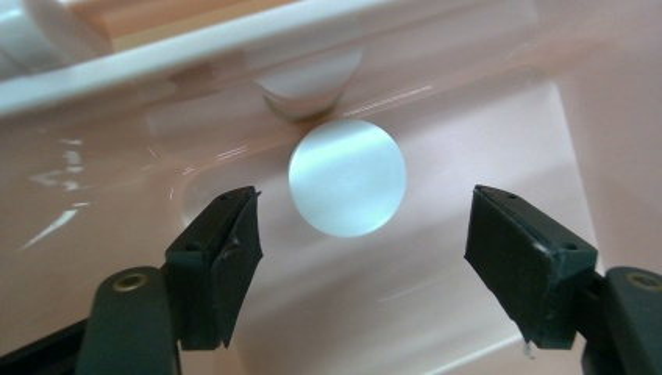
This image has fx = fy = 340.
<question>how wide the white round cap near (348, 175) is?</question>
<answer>39 mm wide.</answer>
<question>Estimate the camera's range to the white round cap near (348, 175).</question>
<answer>Depth: 113 mm.</answer>
